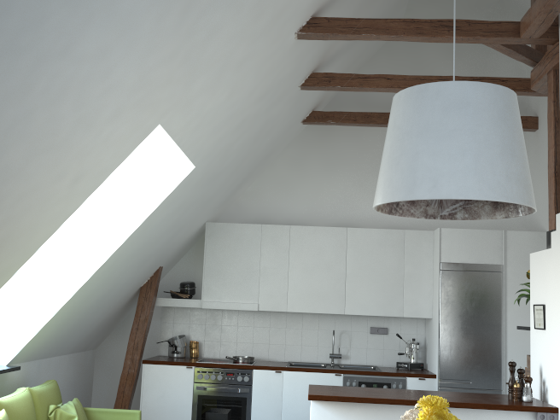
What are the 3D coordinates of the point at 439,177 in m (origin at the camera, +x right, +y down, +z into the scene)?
(0.64, -0.13, 3.04)

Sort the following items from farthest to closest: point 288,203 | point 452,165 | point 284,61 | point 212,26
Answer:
point 288,203 → point 284,61 → point 212,26 → point 452,165

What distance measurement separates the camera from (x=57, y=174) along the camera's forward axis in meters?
3.98

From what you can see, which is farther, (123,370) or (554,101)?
(123,370)

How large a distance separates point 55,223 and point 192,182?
200cm

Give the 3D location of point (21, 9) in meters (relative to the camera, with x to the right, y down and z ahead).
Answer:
(-0.91, -0.71, 2.65)

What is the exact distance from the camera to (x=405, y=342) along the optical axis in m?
8.01

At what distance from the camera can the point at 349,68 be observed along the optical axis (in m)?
8.14

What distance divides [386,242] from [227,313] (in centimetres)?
192

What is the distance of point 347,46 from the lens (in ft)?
23.8

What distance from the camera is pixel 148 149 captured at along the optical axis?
5.47m

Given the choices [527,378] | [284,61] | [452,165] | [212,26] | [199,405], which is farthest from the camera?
[199,405]

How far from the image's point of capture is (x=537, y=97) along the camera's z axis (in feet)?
26.6

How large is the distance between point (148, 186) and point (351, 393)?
7.41 feet

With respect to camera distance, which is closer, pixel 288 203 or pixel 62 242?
pixel 62 242

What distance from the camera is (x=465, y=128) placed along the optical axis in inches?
121

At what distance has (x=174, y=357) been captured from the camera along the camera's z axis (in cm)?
811

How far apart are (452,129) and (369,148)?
5486mm

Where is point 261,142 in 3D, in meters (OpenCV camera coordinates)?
(-0.18, -0.66, 7.35)

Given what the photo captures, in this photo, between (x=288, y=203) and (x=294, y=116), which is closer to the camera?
(x=294, y=116)

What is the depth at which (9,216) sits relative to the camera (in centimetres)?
389

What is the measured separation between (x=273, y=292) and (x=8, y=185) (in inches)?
181

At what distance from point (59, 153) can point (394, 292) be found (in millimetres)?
4810
